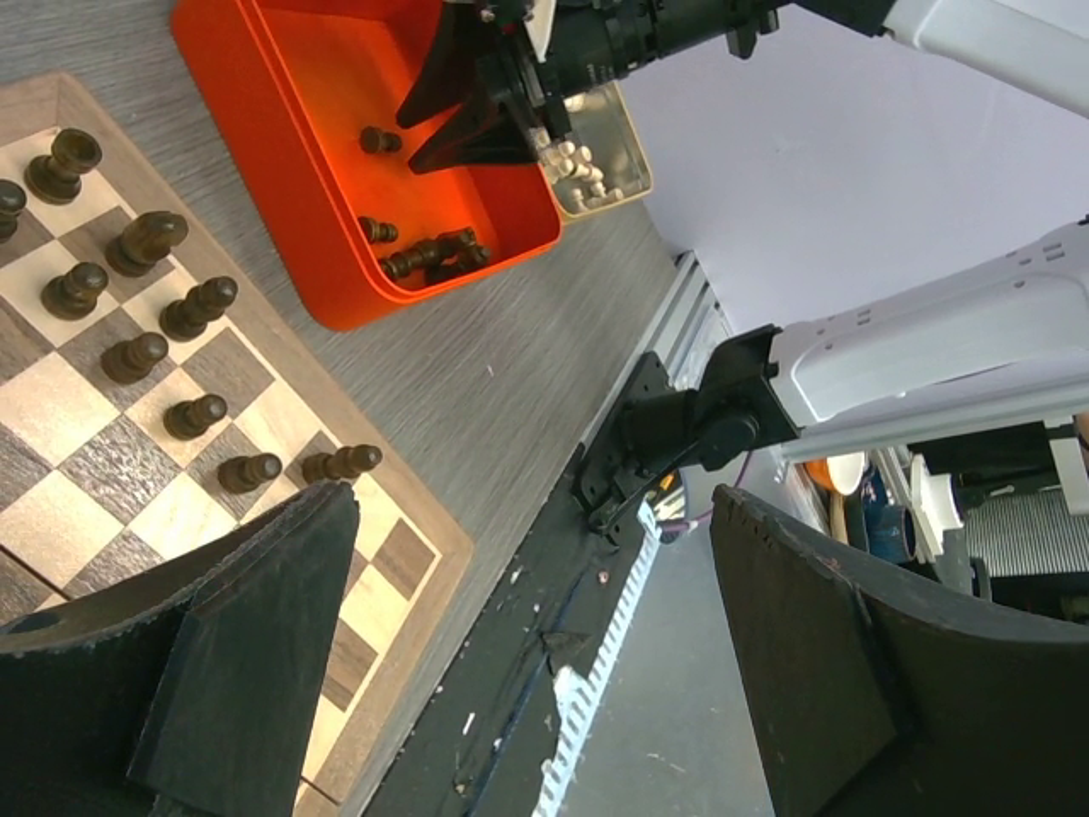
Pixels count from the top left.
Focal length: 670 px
Prompt: Estimate the camera's range to the dark pawn at column 70, row 297. Give it in m.
Response: 0.231

Prompt: Tell me the distance between the board at column 108, row 497 and the orange tray at column 266, row 72. Give it in m.
Response: 0.200

Prompt: Which one is closer to the lens, the board at column 108, row 497 or the orange tray at column 266, row 72, in this image?
Response: board

Prompt: Judging by the image, how wide do you think the dark pawn at column 70, row 297 is, in m?
Response: 0.015

